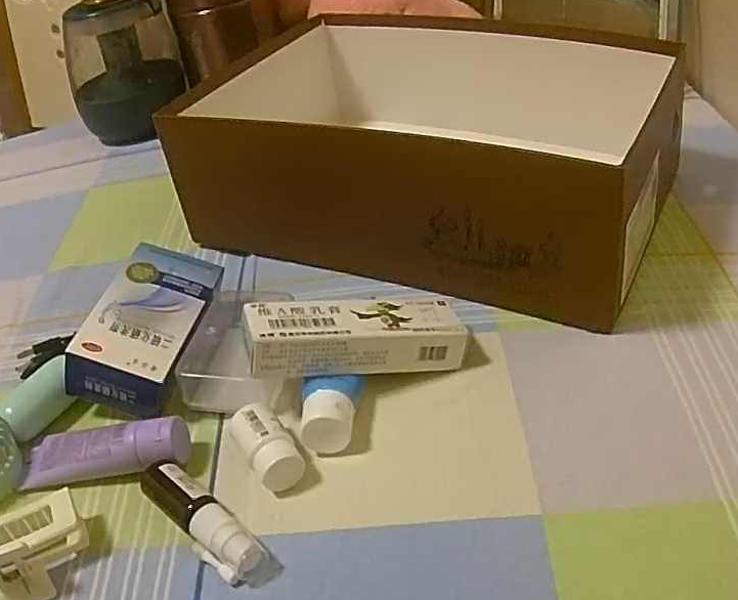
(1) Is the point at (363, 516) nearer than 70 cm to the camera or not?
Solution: yes
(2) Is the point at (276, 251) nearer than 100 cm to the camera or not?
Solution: yes
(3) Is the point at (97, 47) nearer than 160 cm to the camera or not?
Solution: yes
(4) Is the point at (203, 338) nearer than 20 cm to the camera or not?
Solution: no
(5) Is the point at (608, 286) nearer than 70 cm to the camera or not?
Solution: yes
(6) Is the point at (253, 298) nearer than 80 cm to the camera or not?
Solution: yes
